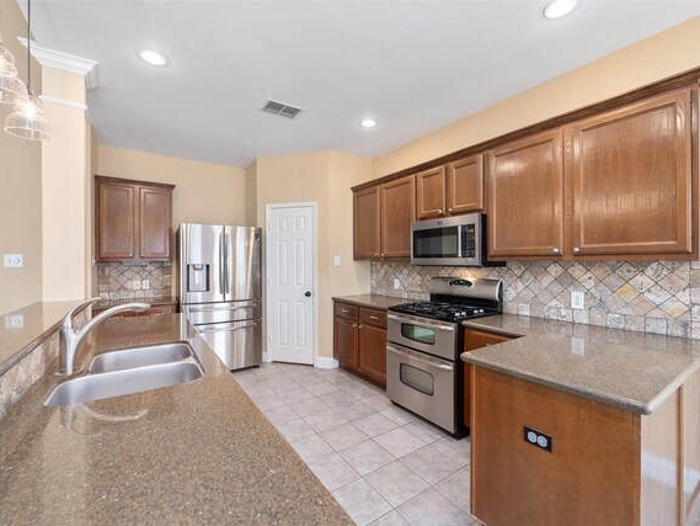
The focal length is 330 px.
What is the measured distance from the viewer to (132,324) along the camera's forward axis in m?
2.13

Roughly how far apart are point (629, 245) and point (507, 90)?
1.59 meters

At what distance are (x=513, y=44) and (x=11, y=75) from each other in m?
2.64

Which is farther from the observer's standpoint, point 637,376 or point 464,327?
point 464,327

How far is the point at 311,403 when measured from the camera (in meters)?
3.11

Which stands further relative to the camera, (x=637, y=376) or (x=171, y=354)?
(x=171, y=354)

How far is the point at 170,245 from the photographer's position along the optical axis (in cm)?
399

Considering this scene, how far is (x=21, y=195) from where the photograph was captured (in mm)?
2430

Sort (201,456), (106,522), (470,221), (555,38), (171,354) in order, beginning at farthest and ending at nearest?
(470,221)
(555,38)
(171,354)
(201,456)
(106,522)

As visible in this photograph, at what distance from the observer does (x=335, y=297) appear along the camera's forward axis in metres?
4.11

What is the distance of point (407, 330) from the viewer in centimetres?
289

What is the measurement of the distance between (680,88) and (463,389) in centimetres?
215

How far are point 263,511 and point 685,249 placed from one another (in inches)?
85.4

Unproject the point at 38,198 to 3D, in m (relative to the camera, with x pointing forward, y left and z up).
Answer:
(2.36, 2.22, 0.46)

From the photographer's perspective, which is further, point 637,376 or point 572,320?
point 572,320

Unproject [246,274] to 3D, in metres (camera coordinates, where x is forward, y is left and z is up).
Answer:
(4.10, 1.28, -0.14)

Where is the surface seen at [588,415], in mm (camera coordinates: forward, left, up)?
(1240, -899, -574)

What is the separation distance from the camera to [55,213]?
2349mm

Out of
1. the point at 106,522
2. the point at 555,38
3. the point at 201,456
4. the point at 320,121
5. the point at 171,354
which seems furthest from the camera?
the point at 320,121

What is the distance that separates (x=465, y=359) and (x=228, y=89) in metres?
2.68

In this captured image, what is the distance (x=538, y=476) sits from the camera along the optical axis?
4.51ft

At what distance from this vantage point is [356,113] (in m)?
3.16

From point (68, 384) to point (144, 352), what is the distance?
41cm
